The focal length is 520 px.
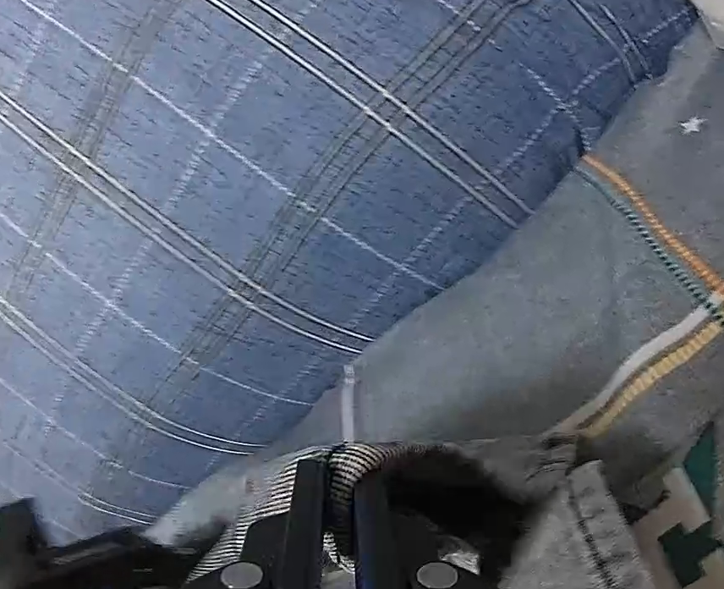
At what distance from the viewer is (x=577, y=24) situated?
28.0cm

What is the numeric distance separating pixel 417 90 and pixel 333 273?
136mm

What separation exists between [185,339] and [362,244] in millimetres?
154

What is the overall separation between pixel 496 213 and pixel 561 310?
98mm

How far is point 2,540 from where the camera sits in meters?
0.203

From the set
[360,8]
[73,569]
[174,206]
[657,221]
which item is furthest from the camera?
[174,206]

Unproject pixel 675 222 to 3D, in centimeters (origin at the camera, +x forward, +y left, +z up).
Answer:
(22.7, -15.8, 3.8)

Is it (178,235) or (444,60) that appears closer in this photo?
(444,60)

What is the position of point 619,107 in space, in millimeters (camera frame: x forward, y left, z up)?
(303, -174, 128)

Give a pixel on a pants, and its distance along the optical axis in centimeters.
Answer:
[593, 503], 15.9 centimeters

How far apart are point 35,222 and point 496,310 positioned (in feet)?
1.112

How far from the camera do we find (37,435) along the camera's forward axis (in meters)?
0.428

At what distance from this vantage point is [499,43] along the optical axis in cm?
28.7

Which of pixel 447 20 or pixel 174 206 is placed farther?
pixel 174 206

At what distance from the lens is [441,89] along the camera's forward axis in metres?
0.301

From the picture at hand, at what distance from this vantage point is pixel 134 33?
28.8 cm

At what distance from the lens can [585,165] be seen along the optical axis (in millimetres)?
302

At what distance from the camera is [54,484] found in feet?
1.493
